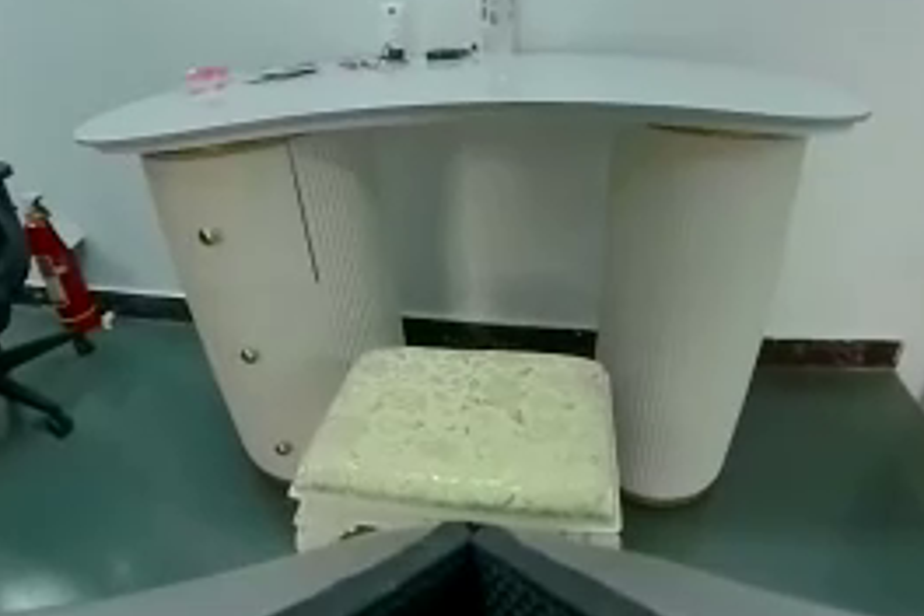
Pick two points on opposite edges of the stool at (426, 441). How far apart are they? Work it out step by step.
Physical size ≈ 33.8 cm
Opposite edges: (309, 443), (613, 439)
Size in the image = √((613 − 309)² + (443 − 439)²) = 304 px
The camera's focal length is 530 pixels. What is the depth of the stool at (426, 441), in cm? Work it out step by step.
Depth = focal length × physical size ÷ size in the image = 530 × 33.8 ÷ 304 = 58.9 cm
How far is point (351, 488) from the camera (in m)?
0.522
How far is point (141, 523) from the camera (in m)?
0.916
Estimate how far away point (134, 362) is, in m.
1.378
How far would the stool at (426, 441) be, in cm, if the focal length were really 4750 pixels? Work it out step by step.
Depth = focal length × physical size ÷ size in the image = 4750 × 33.8 ÷ 304 = 528.1 cm
